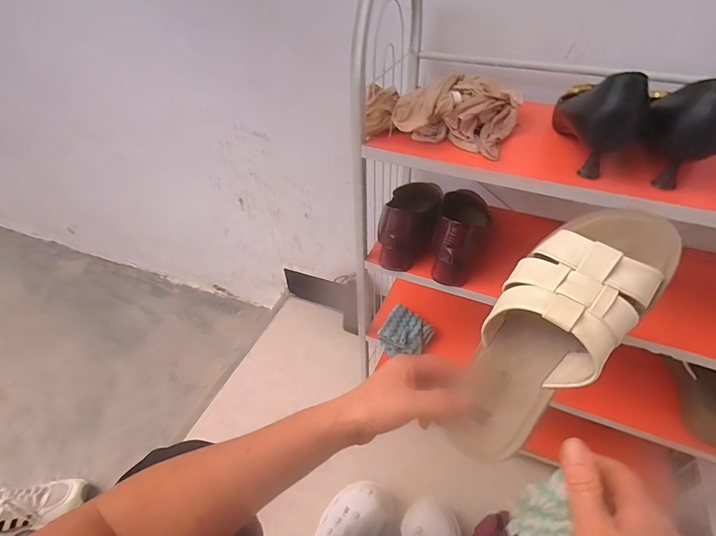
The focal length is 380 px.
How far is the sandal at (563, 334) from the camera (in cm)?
30.4
